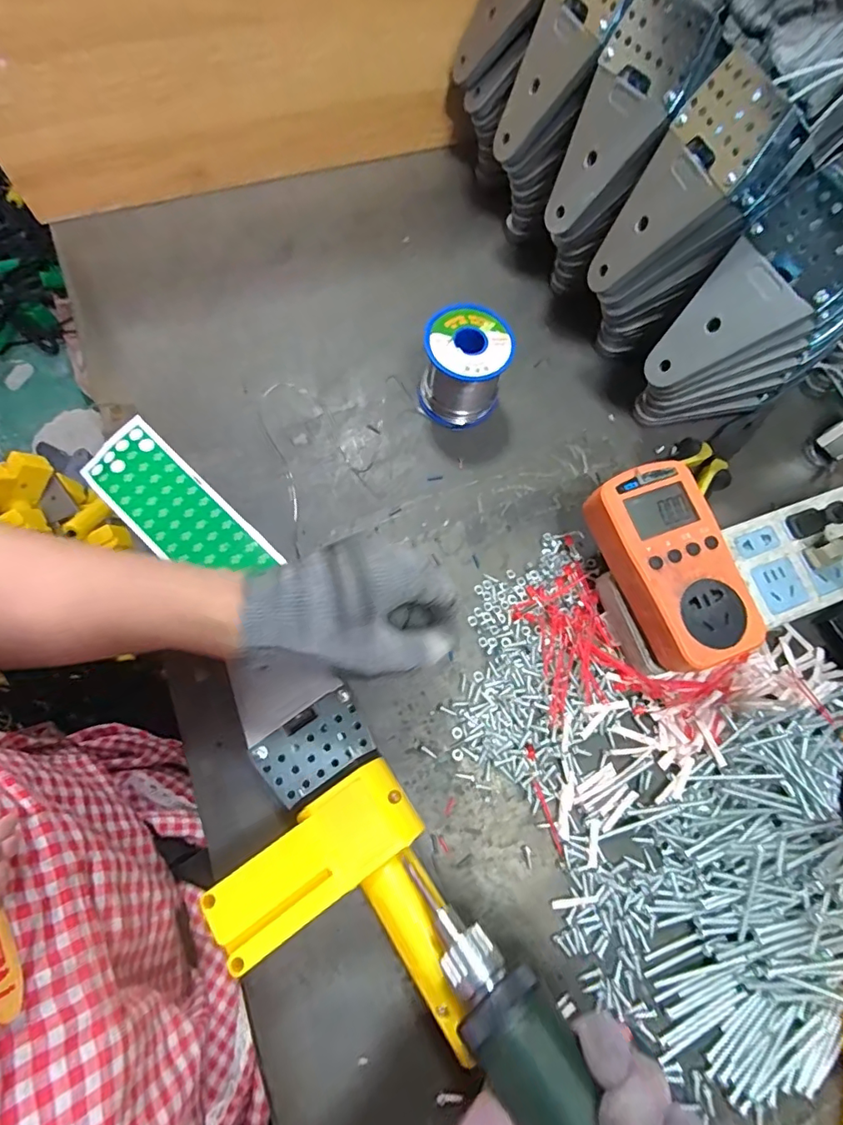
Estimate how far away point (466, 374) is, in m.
0.37
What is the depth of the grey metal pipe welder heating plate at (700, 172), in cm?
33.6
